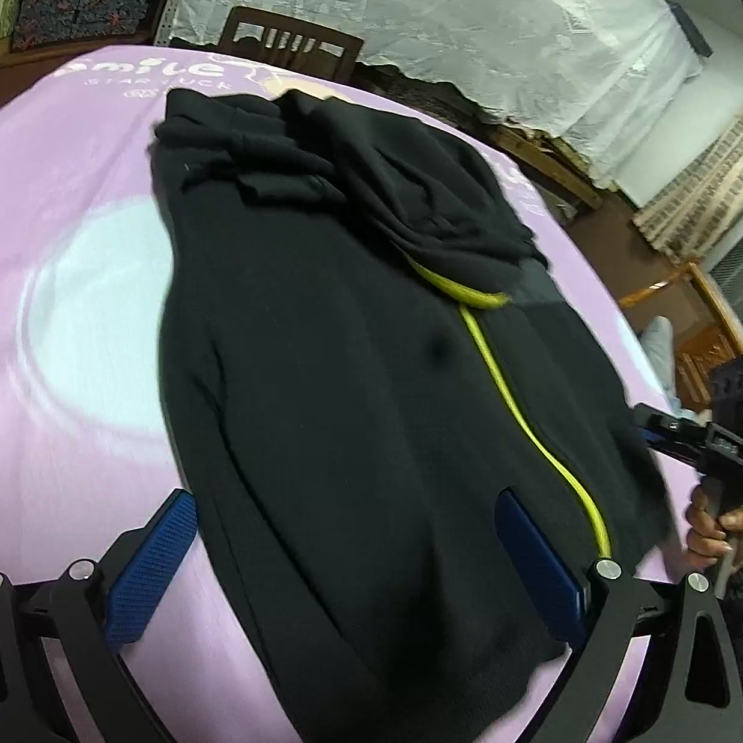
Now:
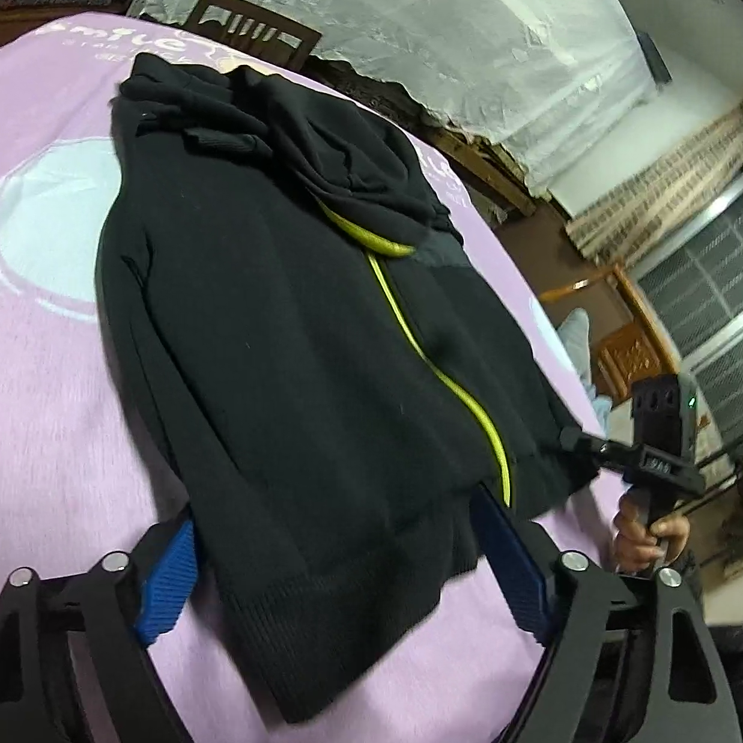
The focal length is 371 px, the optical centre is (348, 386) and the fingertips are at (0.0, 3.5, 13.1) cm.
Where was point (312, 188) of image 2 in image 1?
[397, 240]
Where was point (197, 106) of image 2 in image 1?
[249, 149]
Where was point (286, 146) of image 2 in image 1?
[359, 189]
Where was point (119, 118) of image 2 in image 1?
[160, 172]
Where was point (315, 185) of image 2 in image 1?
[400, 237]
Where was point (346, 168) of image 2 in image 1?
[428, 207]
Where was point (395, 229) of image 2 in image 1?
[490, 278]
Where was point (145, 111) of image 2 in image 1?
[189, 163]
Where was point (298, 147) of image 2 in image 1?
[373, 190]
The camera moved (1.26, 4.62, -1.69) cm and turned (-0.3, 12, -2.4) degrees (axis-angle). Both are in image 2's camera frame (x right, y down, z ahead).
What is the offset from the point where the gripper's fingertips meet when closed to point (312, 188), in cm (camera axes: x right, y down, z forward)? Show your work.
Match in image 1: (397, 240)
Lens distortion: too large to triangulate
Depth by eye ≈ 21.7 cm
Right of the camera ≈ -2.4 cm
Down from the camera ≈ -13.0 cm
From the fingertips = (right, down, depth) − fingertips = (-2.4, -13.0, 21.7) − (0.0, 3.5, 13.1) = (-2.4, -16.5, 8.6) cm
Would the fingertips close on that exact spot? no
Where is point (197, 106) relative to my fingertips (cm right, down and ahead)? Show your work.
Match in image 1: (249, 149)
Lens distortion: too large to triangulate
Depth by eye ≈ 18.7 cm
Right of the camera ≈ -10.6 cm
Down from the camera ≈ -19.6 cm
From the fingertips = (right, down, depth) − fingertips = (-10.6, -19.6, 18.7) − (0.0, 3.5, 13.1) = (-10.6, -23.1, 5.6) cm
Would the fingertips close on that exact spot? no
